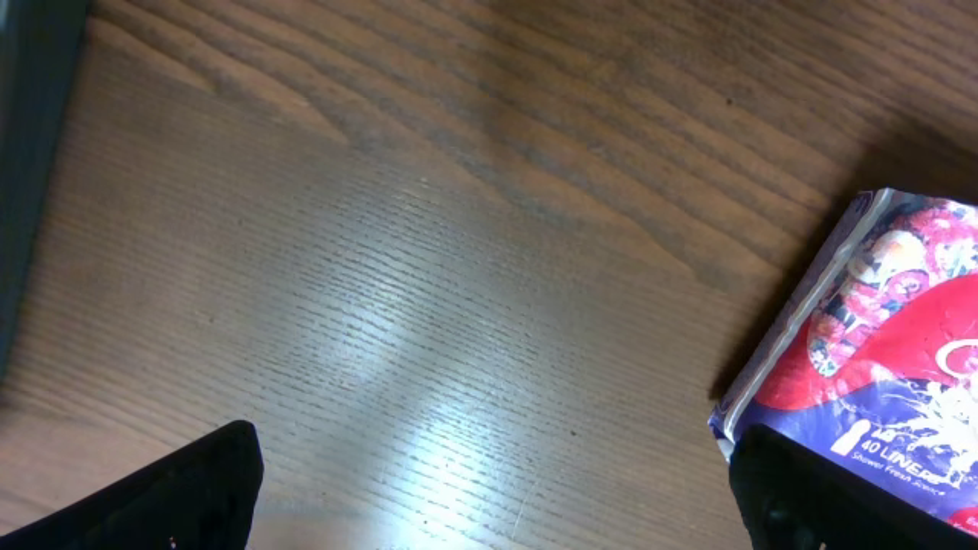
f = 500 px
The approach depth from the fingertips to the package is about 7.2 cm.
To line up with the package, the gripper must shift right.
